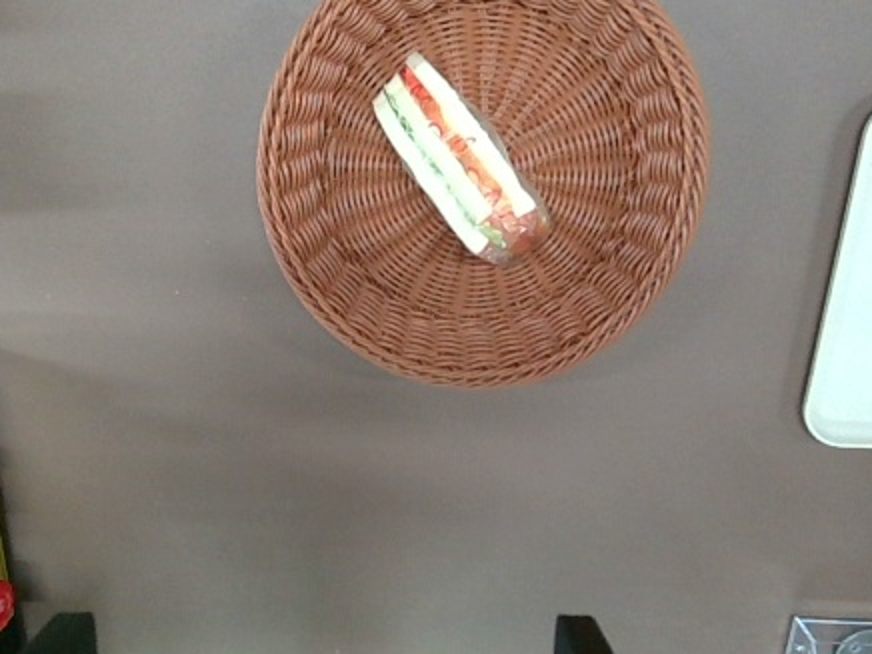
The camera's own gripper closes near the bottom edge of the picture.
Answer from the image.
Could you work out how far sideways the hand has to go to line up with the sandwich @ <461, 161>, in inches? Right: 2.2 in
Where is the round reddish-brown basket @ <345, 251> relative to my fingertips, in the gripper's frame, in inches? Left: 0.7 in, up: 3.0 in, forward: 16.8 in
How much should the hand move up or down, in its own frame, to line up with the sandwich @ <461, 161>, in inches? Up: 5.1 in
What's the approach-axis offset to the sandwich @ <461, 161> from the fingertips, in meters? About 0.324 m
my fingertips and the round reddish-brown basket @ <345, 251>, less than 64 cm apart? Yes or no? Yes
